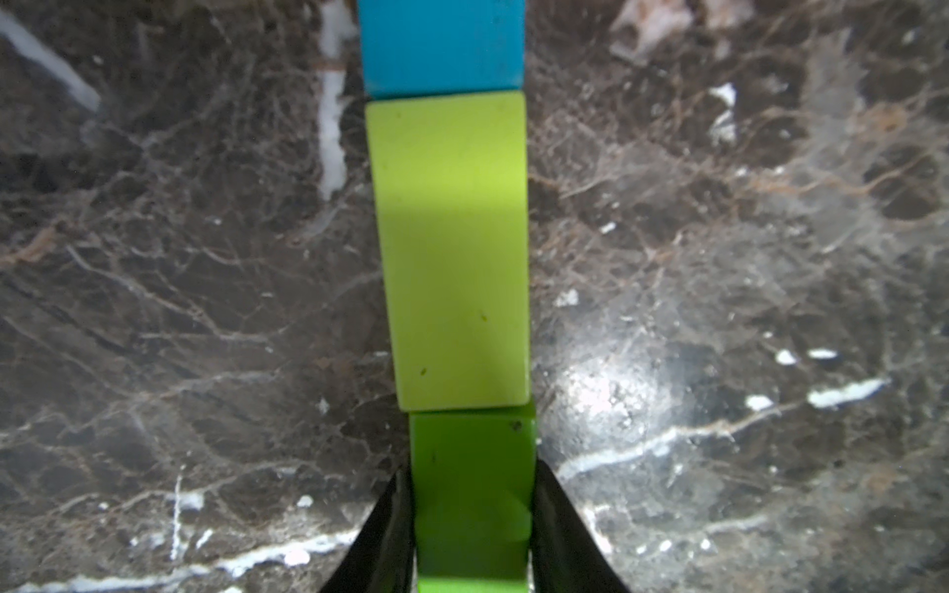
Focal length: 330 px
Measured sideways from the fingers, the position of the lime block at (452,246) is 0.3cm to the left.
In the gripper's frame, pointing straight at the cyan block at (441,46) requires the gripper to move up.
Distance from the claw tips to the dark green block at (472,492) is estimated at 1.7cm.
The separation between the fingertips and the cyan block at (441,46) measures 9.8cm.
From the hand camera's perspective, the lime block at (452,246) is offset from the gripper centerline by 6.5cm up.
